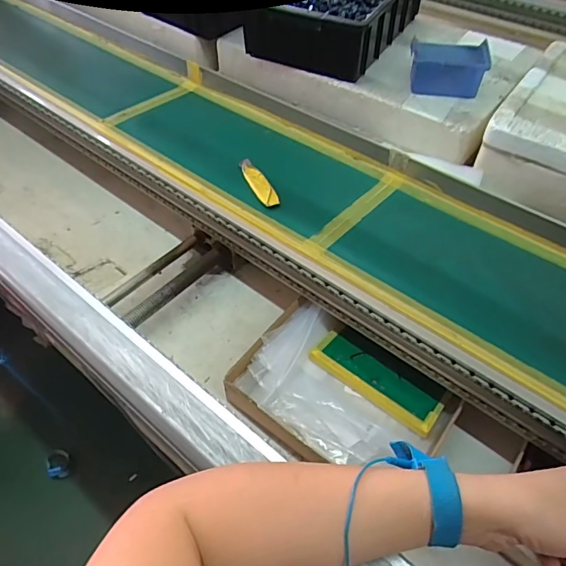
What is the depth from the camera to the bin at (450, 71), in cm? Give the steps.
Opposite edges: (411, 66), (491, 66)
Real size parallel to the image plane: about 11.3 cm
Size in pixels = 491 - 411 = 80 px
Focal length: about 470 px
Distance from the camera = focal length * real size / size in pixels = 470 * 11.3 / 80 = 66.4 cm
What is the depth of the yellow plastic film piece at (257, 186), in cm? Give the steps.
Opposite edges: (242, 160), (275, 206)
Real size parallel to the image plane: about 7.2 cm
Size in pixels = sqrt((275 - 242)^2 + (206 - 160)^2) = 57 px
Distance from the camera = focal length * real size / size in pixels = 470 * 7.2 / 57 = 59.4 cm
